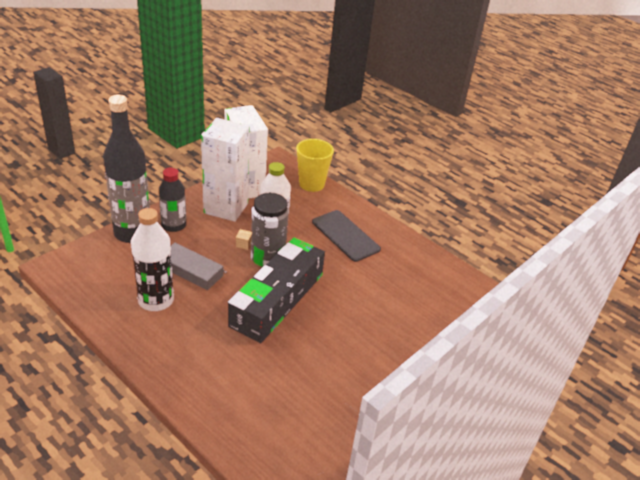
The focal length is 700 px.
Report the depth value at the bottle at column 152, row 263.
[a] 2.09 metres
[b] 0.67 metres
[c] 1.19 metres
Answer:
[c] 1.19 metres
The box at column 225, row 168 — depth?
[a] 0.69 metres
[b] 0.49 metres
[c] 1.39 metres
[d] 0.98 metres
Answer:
[c] 1.39 metres
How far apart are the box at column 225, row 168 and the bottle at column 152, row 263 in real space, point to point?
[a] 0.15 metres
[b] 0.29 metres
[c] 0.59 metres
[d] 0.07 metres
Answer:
[b] 0.29 metres
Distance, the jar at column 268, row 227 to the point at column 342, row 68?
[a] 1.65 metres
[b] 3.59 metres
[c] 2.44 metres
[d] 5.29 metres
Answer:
[c] 2.44 metres
